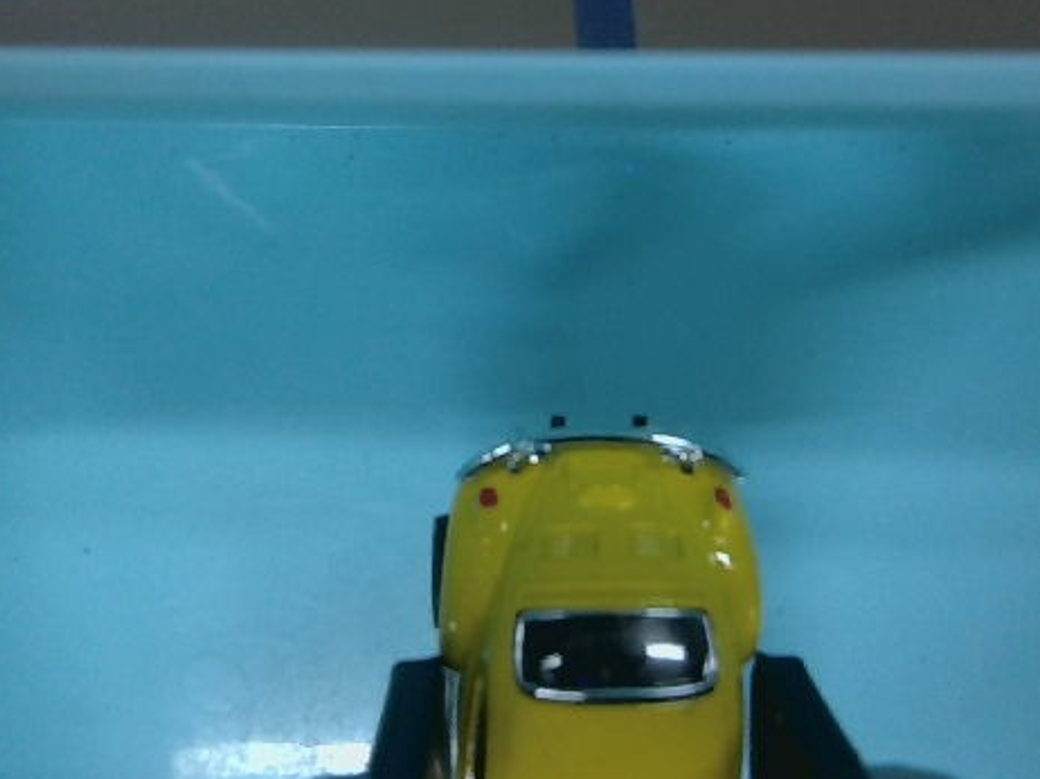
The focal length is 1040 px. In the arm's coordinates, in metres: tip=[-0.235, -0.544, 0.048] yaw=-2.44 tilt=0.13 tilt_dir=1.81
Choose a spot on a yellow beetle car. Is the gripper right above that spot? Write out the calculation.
Yellow beetle car: at (593, 581)
Going straight down, the gripper lands at: (599, 724)
Gap right in the picture ≈ 0.000 m
Gap up in the picture ≈ 0.030 m
Picture right, in the arm's axes = (cos(yaw), sin(yaw)) = (cos(-2.44), sin(-2.44)) = (-0.764, -0.645)
Picture up, in the arm's axes = (-sin(yaw), cos(yaw)) = (0.645, -0.764)
Move = gap right × picture right + gap up × picture up = 0.000 × (-0.764, -0.645) + 0.030 × (0.645, -0.764) = (0.019, -0.023) m
New position = tip + move = (-0.235, -0.544) + (0.019, -0.023) = (-0.216, -0.567) m
Length of the move = √(0.019² + (-0.023)²) = 0.030 m
Lined up (within 0.02 m)? 0.030 ≥ 0.02, so no
